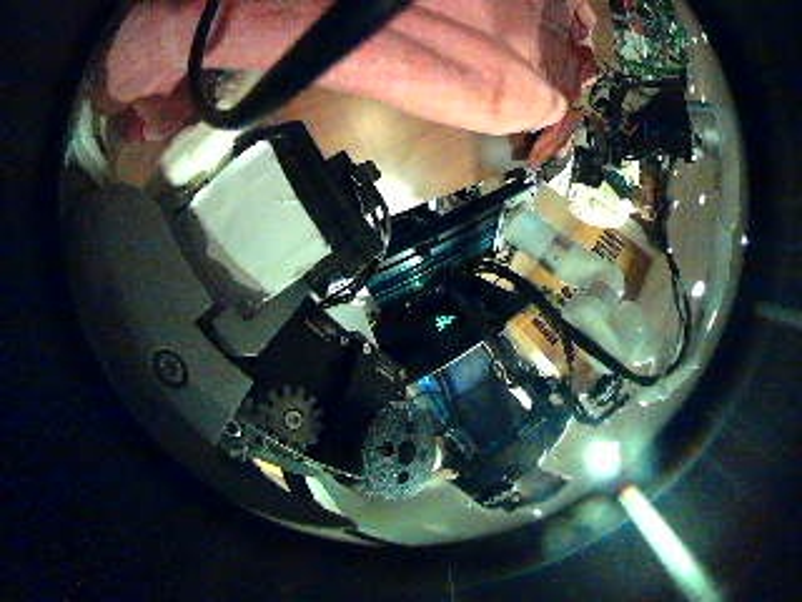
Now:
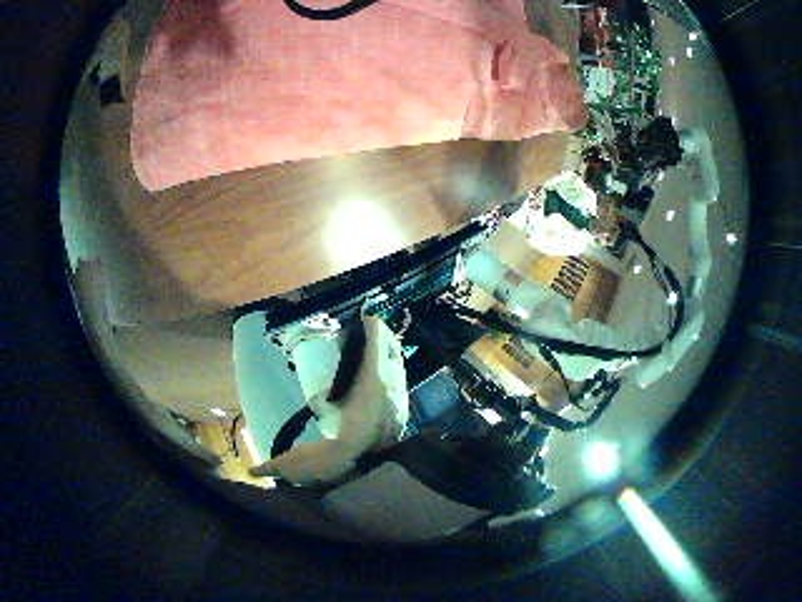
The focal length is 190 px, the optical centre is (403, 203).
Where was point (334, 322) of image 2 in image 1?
[361, 288]
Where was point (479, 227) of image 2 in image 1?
[524, 184]
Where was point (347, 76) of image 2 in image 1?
out of view
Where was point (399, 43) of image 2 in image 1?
out of view
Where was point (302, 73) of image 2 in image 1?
out of view
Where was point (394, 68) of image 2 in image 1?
out of view
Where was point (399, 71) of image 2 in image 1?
out of view
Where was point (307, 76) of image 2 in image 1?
out of view
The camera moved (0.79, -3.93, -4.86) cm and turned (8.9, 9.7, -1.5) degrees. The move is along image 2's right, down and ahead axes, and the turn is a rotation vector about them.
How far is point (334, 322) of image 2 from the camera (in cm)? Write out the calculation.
Same point in image 1: (361, 288)
Lens distortion: too large to triangulate
Estimated depth ≈ 31.6 cm
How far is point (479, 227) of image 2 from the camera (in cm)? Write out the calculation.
Same point in image 1: (524, 184)
Lens distortion: too large to triangulate
Estimated depth ≈ 52.0 cm
